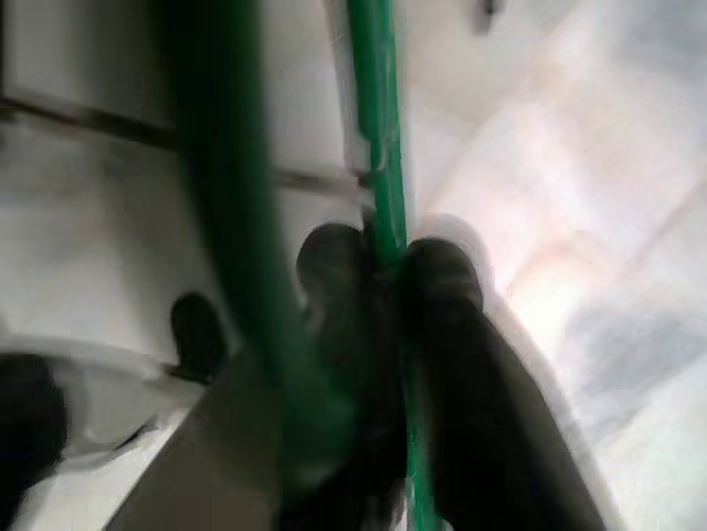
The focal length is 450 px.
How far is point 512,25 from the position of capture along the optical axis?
579 mm

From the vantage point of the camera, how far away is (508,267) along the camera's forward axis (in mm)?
600

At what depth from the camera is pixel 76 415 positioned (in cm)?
32.4

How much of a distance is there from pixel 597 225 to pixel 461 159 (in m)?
0.197

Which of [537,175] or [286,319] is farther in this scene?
[537,175]

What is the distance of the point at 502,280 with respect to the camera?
0.601 m

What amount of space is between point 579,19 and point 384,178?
26.56 inches

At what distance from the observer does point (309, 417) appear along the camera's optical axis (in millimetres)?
83

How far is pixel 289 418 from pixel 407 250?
3.9 cm

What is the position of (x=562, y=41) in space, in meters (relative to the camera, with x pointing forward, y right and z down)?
(0.598, 0.280, -0.295)

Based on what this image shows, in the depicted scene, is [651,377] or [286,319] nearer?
[286,319]

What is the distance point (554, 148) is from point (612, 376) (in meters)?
0.308

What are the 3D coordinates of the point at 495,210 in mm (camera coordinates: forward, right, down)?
(596, 188, -68)

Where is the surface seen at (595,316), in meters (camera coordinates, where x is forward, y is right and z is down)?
(0.585, 0.316, 0.071)

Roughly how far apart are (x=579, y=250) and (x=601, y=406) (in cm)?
20.5

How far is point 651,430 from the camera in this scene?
22.72 inches

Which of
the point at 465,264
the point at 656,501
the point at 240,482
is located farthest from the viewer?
the point at 656,501

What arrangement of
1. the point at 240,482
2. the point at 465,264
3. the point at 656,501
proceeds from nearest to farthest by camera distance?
the point at 240,482, the point at 465,264, the point at 656,501

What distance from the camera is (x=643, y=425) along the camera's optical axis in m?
0.578

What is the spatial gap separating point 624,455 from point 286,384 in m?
0.653

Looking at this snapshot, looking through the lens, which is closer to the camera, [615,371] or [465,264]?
[465,264]

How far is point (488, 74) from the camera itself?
583 mm

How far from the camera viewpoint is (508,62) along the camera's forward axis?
58.5cm
